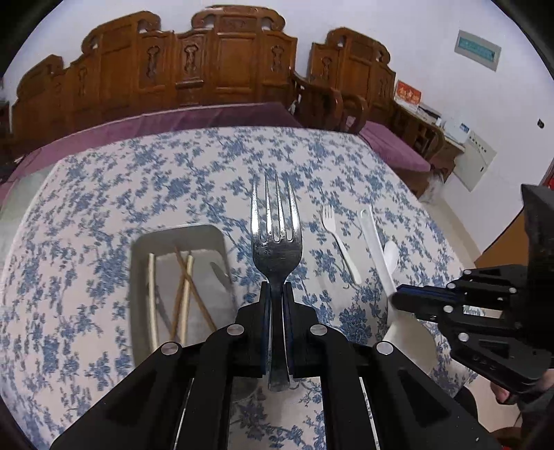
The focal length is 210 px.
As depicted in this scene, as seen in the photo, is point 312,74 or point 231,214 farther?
point 312,74

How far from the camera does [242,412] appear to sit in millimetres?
175

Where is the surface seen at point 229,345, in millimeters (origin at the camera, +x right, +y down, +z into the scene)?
(-18, 41, 70)

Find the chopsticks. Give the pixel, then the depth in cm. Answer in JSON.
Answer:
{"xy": [185, 294], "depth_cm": 24.9}

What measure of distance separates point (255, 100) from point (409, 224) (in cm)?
106.5

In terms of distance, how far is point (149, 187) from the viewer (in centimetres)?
36.3

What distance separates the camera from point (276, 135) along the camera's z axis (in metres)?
0.571

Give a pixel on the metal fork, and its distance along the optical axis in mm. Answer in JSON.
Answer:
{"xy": [277, 256], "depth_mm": 111}

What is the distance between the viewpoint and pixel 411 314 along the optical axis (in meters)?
0.146

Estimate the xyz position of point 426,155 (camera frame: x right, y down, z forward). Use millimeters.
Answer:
(963, -517, 1050)

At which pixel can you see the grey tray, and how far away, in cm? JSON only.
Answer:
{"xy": [180, 238], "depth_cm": 26.7}

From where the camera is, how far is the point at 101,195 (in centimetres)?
32.8

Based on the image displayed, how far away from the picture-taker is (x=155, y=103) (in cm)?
86.5

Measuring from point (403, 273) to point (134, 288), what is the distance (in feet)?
1.375

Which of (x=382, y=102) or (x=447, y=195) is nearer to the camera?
(x=382, y=102)

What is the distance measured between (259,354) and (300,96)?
1.171 metres

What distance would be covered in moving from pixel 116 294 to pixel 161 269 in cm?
8.1

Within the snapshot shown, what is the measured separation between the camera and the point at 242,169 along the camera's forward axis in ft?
1.439

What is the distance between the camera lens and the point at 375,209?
432 millimetres

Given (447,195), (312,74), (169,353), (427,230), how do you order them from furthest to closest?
(447,195), (312,74), (427,230), (169,353)
